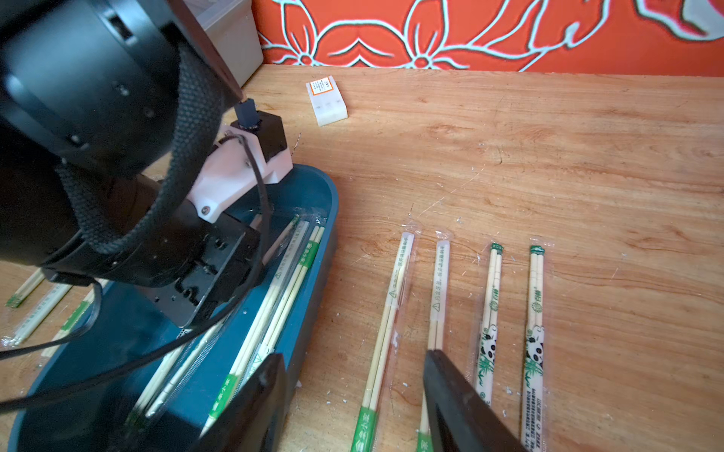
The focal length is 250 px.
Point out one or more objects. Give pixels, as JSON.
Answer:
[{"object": "box wall", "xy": [313, 281]}]

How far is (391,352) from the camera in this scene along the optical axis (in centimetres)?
20.7

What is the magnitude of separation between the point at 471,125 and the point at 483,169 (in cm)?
8.0

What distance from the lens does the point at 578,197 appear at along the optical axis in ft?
0.87

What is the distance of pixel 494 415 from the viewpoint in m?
0.06

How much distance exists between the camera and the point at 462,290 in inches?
8.99

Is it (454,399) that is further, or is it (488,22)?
(488,22)

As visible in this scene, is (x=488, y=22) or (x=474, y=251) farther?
(x=488, y=22)

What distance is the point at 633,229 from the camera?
23.9 cm

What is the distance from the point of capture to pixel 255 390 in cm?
7.3

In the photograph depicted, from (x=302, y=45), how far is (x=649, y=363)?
2.034 ft

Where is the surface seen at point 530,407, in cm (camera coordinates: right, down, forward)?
(12.3, 12.2, 17.6)

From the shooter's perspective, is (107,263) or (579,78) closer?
(107,263)

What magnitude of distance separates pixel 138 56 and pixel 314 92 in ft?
1.10

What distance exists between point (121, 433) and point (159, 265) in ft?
0.47

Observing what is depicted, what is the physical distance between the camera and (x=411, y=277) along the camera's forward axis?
240 mm

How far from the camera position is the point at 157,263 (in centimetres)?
15.6

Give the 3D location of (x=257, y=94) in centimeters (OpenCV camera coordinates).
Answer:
(-17.8, -21.7, 46.7)
